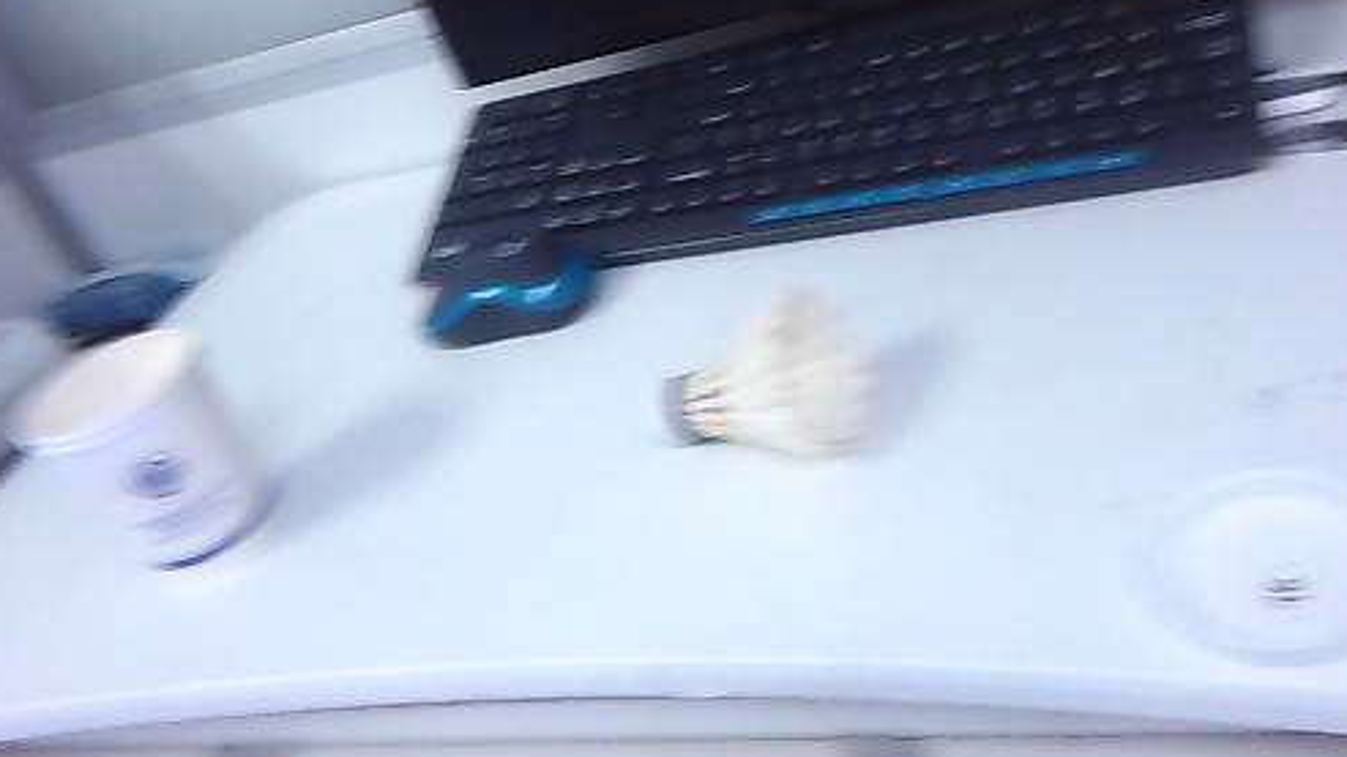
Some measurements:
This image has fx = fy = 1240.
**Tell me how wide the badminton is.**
65 millimeters.

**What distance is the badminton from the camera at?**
451 millimeters.

